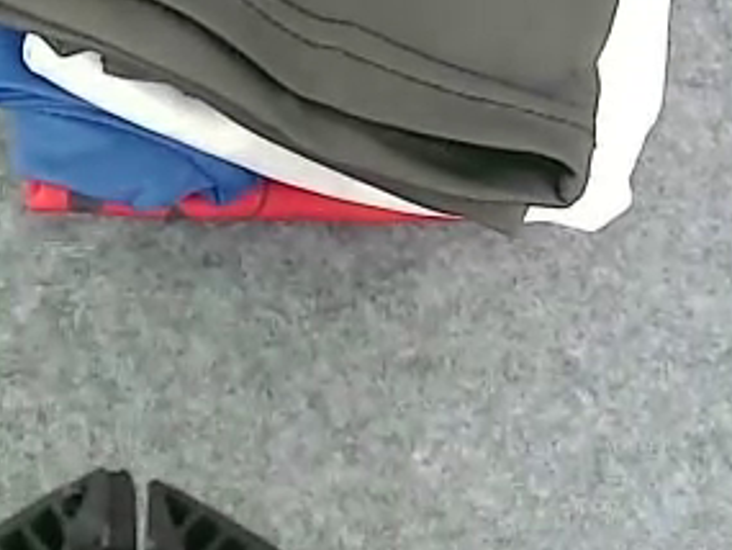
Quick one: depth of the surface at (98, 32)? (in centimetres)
Looks like 22.6 centimetres.
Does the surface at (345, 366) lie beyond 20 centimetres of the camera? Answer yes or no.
Yes
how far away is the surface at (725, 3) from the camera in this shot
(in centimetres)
Its depth is about 35.9 centimetres.
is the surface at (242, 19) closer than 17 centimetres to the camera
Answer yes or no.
No
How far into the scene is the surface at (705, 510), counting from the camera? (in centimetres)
That's 32.7 centimetres.
